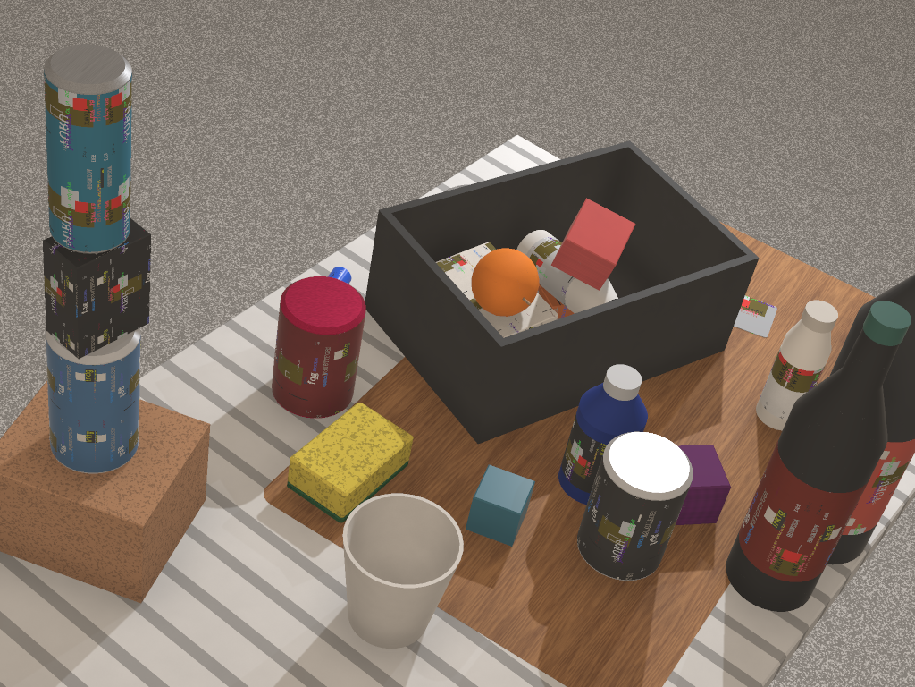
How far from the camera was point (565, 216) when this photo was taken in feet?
5.035

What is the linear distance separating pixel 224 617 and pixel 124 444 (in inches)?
6.30

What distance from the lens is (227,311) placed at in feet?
9.139

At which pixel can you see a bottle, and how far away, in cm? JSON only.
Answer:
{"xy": [600, 427], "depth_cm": 125.5}

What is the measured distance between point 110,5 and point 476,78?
86.6 cm

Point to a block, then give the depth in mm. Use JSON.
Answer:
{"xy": [499, 504], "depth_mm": 1242}

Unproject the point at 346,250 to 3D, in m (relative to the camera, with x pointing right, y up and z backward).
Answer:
(-0.112, 0.094, -1.519)

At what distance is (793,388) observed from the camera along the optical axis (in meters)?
1.386

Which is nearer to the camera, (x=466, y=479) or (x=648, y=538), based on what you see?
(x=648, y=538)

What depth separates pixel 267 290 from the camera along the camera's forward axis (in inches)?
112.07

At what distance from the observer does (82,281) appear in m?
1.002

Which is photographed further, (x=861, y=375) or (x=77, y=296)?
(x=861, y=375)

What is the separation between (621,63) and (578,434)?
251.2cm

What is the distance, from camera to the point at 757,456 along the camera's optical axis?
4.566 ft

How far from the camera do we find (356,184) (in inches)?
123.28

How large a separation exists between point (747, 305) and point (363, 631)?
59.9cm

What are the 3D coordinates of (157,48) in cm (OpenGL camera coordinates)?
(-67.5, 66.3, -338.8)

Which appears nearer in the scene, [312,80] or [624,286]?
[624,286]

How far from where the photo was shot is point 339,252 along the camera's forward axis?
1515 millimetres
